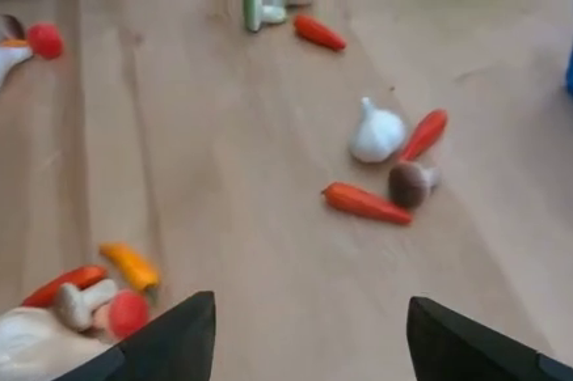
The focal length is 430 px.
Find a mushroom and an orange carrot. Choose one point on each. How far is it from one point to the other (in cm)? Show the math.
Mushroom: at (412, 177), depth ≈ 25.1 cm
Orange carrot: at (350, 200), depth ≈ 26.2 cm
Gap across the image ≈ 3.7 cm
Depth gap = 26.2 − 25.1 = 1.1 cm
Total distance = √(gap across the image² + depth gap²) = √(3.7² + 1.1²) = 3.9 cm
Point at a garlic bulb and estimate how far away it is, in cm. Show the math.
Location: (376, 139)
Edge pixels: (371, 161), (385, 111)
Size in pixels = √((385 − 371)² + (161 − 111)²) = 52 px
Physical size ≈ 3.3 cm
Depth = focal length × physical size ÷ size in pixels = 430 × 3.3 ÷ 52 = 27.3 cm
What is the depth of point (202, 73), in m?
0.354
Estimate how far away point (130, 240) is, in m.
0.280
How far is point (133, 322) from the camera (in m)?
0.234
